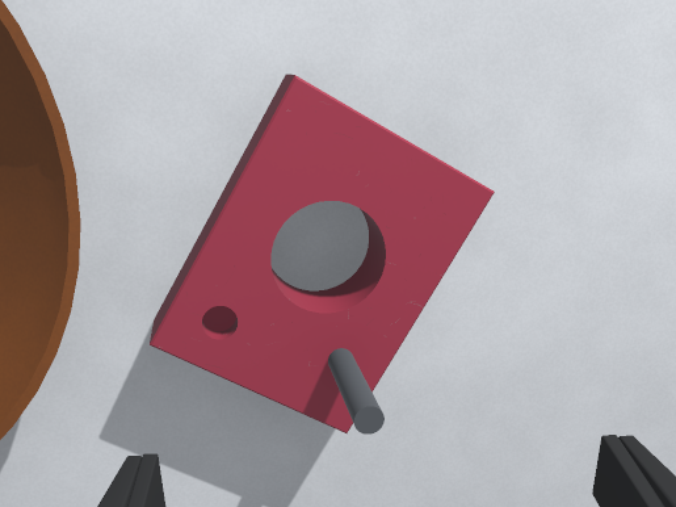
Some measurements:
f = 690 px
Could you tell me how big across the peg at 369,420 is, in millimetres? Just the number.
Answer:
6
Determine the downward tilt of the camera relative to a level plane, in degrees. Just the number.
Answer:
71
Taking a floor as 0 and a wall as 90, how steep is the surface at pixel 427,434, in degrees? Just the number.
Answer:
0
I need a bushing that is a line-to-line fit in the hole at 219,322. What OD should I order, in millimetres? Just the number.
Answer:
8
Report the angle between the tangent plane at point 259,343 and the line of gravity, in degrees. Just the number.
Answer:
90
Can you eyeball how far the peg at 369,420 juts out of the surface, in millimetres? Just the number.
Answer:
29
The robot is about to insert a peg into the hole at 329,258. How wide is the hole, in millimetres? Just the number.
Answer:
27
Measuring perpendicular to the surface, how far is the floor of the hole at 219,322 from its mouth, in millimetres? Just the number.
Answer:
5
